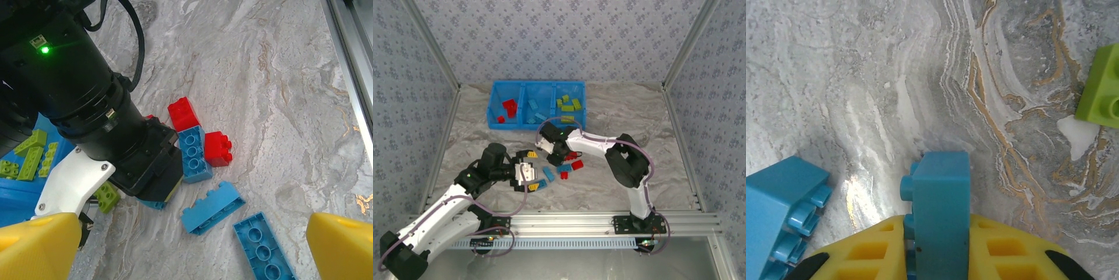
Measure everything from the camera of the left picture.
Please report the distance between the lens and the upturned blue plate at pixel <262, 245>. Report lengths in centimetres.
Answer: 20.3 cm
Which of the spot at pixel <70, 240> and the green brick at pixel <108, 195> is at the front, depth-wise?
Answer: the spot at pixel <70, 240>
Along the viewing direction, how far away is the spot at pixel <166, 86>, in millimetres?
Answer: 374 mm
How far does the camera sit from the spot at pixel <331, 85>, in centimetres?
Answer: 25.9 cm
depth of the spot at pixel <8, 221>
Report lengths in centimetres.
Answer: 39.6 cm
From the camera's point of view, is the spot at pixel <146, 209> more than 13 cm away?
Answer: yep
